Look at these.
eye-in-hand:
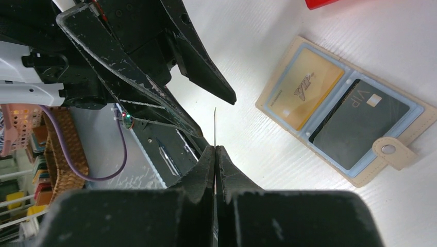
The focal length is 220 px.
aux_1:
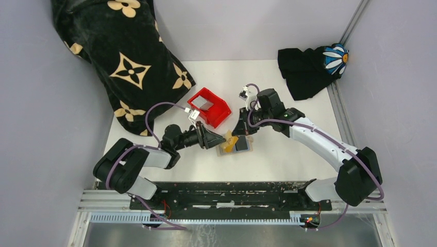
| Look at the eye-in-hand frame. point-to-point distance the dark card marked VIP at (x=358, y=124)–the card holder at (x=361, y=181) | 6.2 centimeters |
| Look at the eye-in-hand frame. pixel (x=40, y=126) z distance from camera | 75.9 centimeters |
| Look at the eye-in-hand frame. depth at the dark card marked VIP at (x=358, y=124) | 23.3 centimeters |
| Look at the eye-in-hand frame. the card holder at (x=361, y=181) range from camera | 23.9 centimeters |
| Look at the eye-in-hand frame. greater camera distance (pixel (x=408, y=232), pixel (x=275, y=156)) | pixel (x=275, y=156) |
